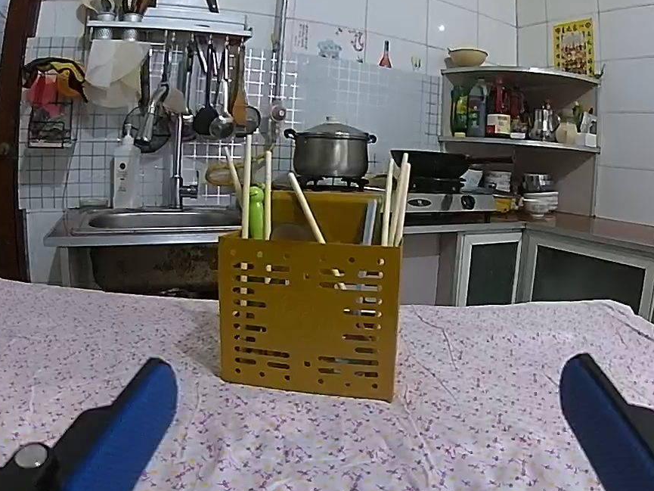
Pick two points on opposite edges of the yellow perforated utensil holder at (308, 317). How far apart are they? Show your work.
Real size ≈ 15.2 cm
Opposite edges: (219, 310), (397, 324)
Apparent size = √((397 - 219)² + (324 - 310)²) = 179 px
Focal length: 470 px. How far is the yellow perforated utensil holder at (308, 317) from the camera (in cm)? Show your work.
Distance = focal length × real size / apparent size = 470 × 15.2 / 179 = 39.9 cm
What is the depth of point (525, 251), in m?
1.658
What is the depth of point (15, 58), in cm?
121.3
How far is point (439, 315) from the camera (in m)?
0.588
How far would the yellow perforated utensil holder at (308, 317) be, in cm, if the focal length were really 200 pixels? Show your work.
Distance = focal length × real size / apparent size = 200 × 15.2 / 179 = 17.0 cm
